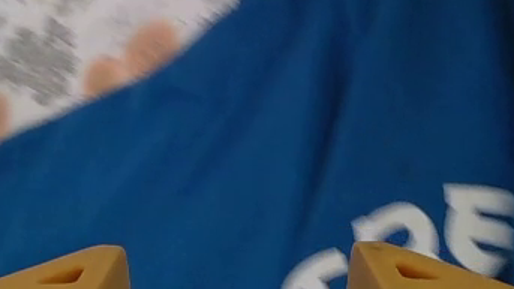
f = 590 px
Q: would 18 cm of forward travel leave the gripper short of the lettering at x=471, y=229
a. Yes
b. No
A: b. No
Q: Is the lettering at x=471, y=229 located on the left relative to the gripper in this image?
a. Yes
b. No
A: b. No
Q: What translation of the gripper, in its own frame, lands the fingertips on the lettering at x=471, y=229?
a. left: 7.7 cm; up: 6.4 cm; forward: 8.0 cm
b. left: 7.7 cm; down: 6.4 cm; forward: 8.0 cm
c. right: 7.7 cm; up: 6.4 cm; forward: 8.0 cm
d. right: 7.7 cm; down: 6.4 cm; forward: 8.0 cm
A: d. right: 7.7 cm; down: 6.4 cm; forward: 8.0 cm
